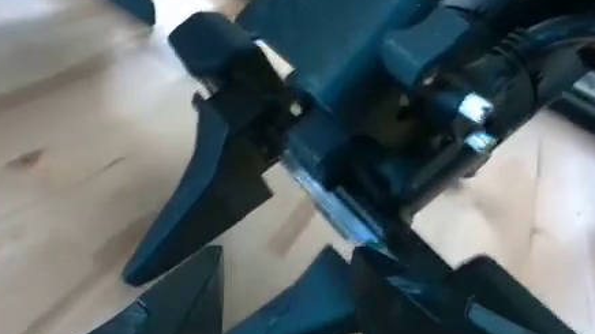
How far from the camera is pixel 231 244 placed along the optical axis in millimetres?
212

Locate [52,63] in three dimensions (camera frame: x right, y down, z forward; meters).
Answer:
(-0.151, -0.064, 0.260)

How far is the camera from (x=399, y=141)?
0.143 m

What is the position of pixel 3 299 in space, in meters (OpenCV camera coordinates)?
(-0.108, 0.049, 0.149)

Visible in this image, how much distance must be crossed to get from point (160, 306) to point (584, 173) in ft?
1.566

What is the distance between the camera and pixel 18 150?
0.202m

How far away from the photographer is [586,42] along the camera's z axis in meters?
0.132

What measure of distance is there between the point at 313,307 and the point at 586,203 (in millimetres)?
358

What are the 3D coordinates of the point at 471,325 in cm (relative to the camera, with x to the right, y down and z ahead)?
(2.6, 2.4, 6.8)

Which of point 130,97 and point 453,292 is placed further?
point 130,97

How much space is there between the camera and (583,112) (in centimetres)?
54.1

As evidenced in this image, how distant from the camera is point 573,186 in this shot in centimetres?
41.7

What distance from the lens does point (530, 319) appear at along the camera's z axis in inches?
4.27

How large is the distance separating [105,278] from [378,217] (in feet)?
0.369

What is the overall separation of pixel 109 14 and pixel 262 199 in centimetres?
22.9

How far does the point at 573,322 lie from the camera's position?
0.274 meters

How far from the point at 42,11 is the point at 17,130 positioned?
0.431 feet

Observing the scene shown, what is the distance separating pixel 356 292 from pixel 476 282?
0.113 feet

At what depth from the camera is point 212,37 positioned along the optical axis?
177 mm

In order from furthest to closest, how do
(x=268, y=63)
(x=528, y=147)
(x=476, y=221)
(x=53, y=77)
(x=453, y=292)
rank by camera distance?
(x=528, y=147)
(x=476, y=221)
(x=53, y=77)
(x=268, y=63)
(x=453, y=292)

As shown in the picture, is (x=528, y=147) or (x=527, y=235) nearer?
(x=527, y=235)

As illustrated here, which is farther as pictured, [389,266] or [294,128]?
[294,128]

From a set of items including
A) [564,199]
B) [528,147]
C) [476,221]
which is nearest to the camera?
[476,221]
